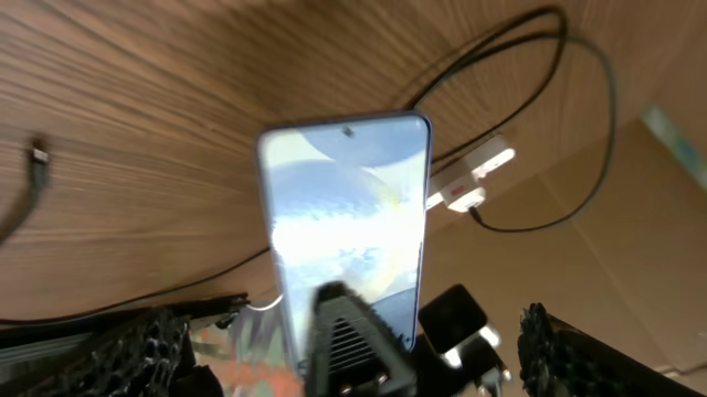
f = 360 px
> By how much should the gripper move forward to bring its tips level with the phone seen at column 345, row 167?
In the gripper's forward direction, the gap from the tips to the phone seen at column 345, row 167 measures 0.067 meters.
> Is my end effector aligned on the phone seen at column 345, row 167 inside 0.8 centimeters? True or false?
False
